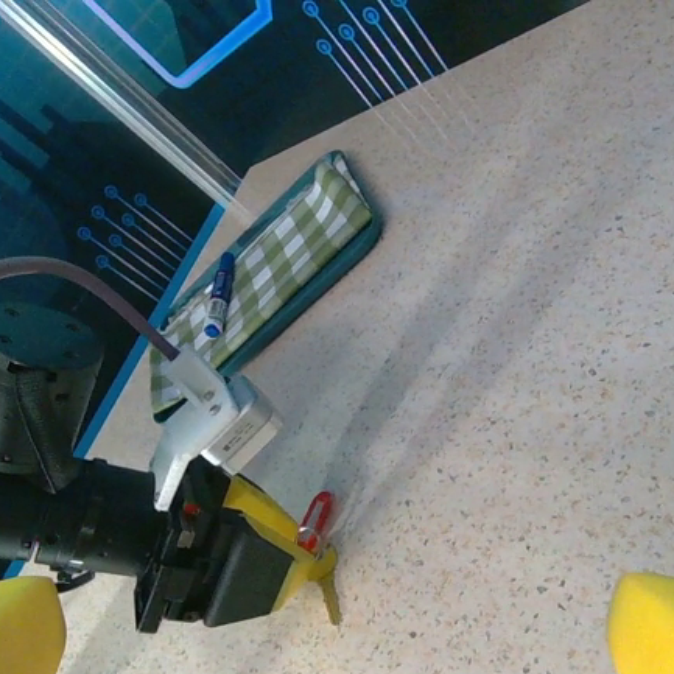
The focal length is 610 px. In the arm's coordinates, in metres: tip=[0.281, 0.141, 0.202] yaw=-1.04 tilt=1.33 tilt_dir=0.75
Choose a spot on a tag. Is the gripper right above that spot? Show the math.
Tag: pixel (318, 516)
Where the gripper would land: below the image
Gap right in the image ≈ -0.167 m
Gap up in the image ≈ 0.172 m
Image right, in the arm's axes = (cos(yaw), sin(yaw)) = (cos(-1.04), sin(-1.04)) = (0.506, -0.862)
Image up, in the arm's axes = (-sin(yaw), cos(yaw)) = (0.862, 0.506)
Move = gap right * image right + gap up * image up = -0.167 * (0.506, -0.862) + 0.172 * (0.862, 0.506) = (0.064, 0.231) m
New position = tip + move = (0.281, 0.141) + (0.064, 0.231) = (0.345, 0.372) m
Distance to move = sqrt(0.064^2 + 0.231^2) = 0.240 m
Lined up (within 0.02 m)? 0.240 >= 0.02, so no
